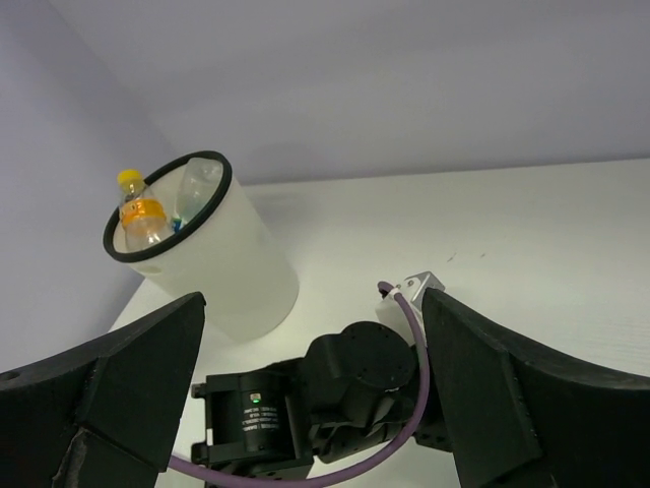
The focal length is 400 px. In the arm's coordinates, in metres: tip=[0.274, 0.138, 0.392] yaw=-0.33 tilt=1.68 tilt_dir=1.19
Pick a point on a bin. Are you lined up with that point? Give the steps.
Bin: at (224, 256)
Where the gripper would land, going straight down: below the image
Error right in the image ≈ -0.210 m
Error up in the image ≈ 0.274 m
Image right, in the arm's axes = (cos(yaw), sin(yaw)) = (cos(-0.33), sin(-0.33)) = (0.946, -0.324)
Image up, in the arm's axes = (-sin(yaw), cos(yaw)) = (0.324, 0.946)
Move = error right × image right + error up × image up = -0.210 × (0.946, -0.324) + 0.274 × (0.324, 0.946) = (-0.110, 0.327) m
New position = tip + move = (0.274, 0.138) + (-0.110, 0.327) = (0.164, 0.465) m
Length of the move = √((-0.110)² + 0.327²) = 0.345 m
Lined up (within 0.02 m)? 0.345 ≥ 0.02, so no
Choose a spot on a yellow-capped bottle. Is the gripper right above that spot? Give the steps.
Yellow-capped bottle: at (143, 218)
Where the gripper would land, going straight down: below the image
Error right in the image ≈ -0.298 m
Error up in the image ≈ 0.314 m
Image right, in the arm's axes = (cos(yaw), sin(yaw)) = (cos(-0.33), sin(-0.33)) = (0.946, -0.324)
Image up, in the arm's axes = (-sin(yaw), cos(yaw)) = (0.324, 0.946)
Move = error right × image right + error up × image up = -0.298 × (0.946, -0.324) + 0.314 × (0.324, 0.946) = (-0.180, 0.394) m
New position = tip + move = (0.274, 0.138) + (-0.180, 0.394) = (0.094, 0.532) m
Length of the move = √((-0.180)² + 0.394²) = 0.433 m
Lined up (within 0.02 m)? 0.433 ≥ 0.02, so no
